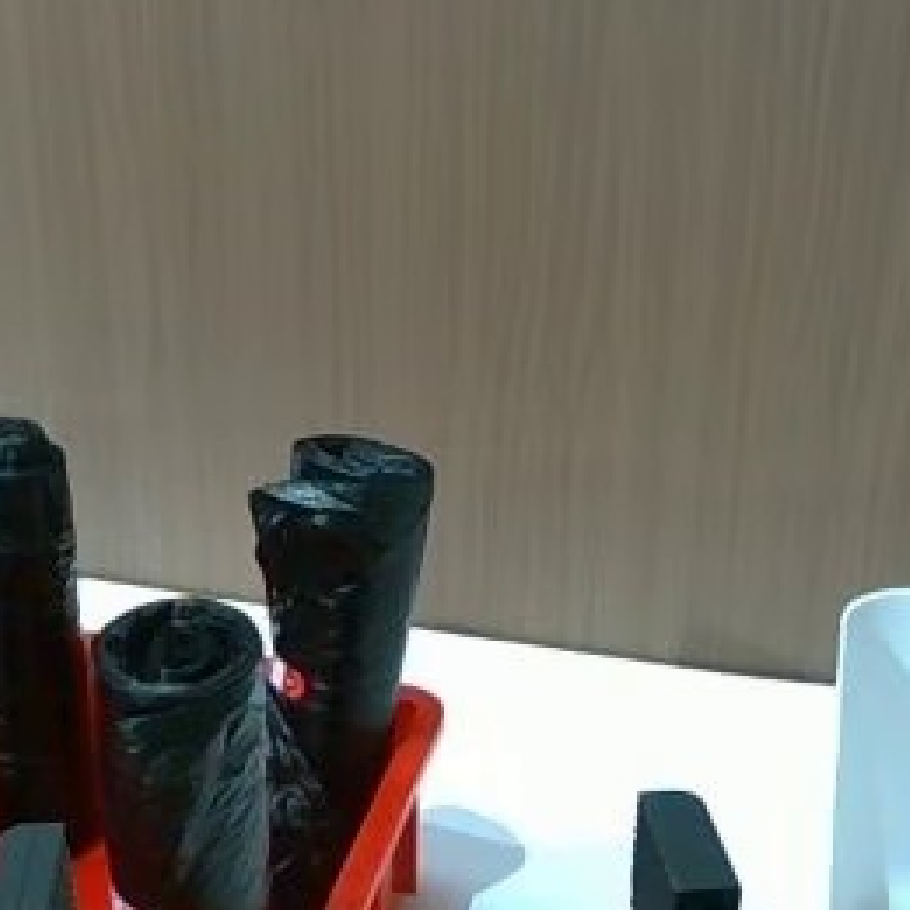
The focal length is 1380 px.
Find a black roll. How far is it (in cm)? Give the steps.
Position in the image: (176, 663)
Endpoints: (114, 888), (268, 879)
Size in pixels = √((268 - 114)² + (888 - 879)²) = 154 px
Real size ≈ 3.8 cm
Depth = focal length · real size / size in pixels = 1380 · 3.8 / 154 = 34.1 cm
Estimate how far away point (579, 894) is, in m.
0.493
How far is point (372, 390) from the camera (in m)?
0.633
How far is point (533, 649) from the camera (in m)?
0.651
